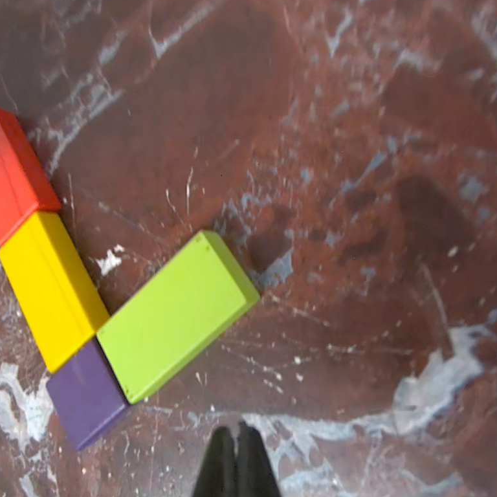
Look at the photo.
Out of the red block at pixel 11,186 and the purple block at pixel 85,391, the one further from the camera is the red block.
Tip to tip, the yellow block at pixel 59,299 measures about 2 inches.
